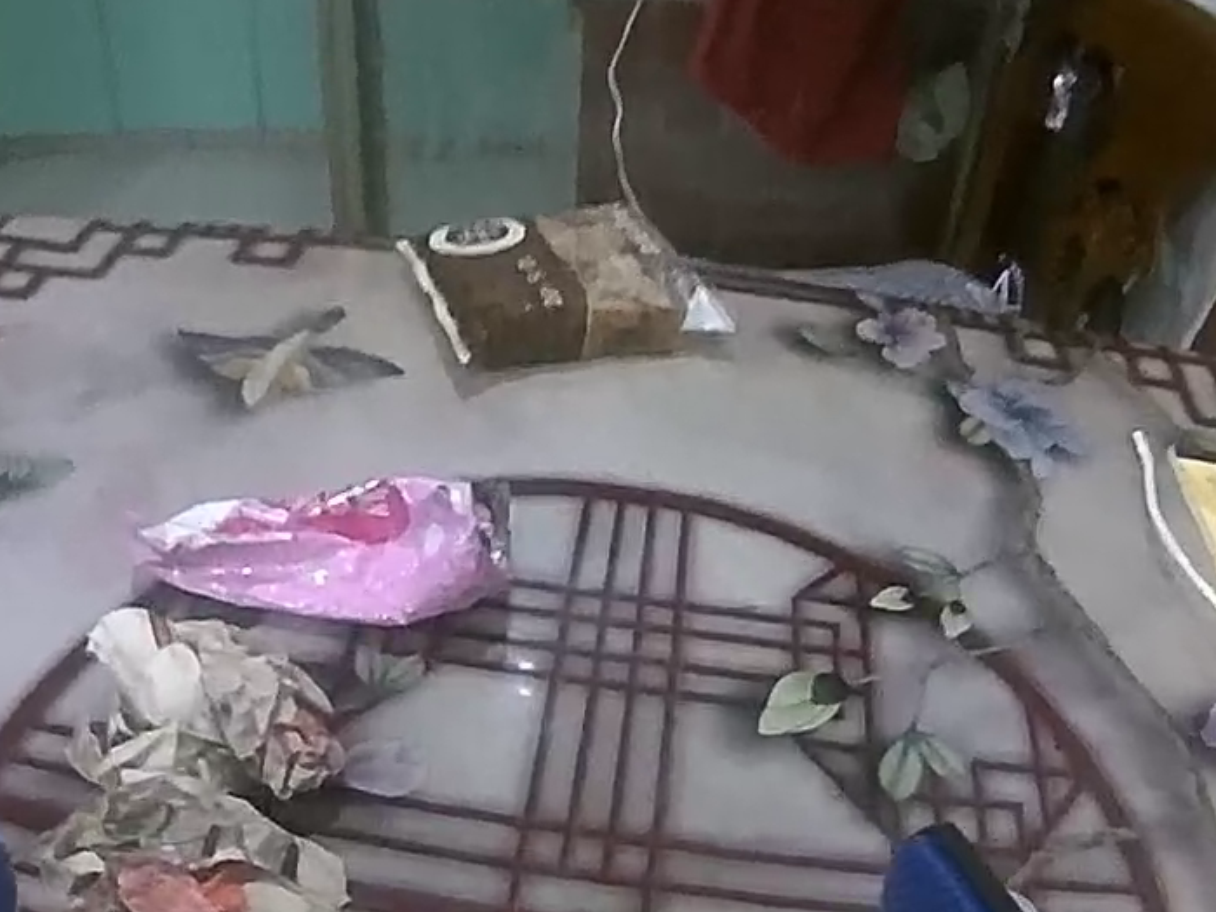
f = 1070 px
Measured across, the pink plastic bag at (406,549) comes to 4.7 cm.
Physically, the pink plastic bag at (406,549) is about 14.2 cm in length.
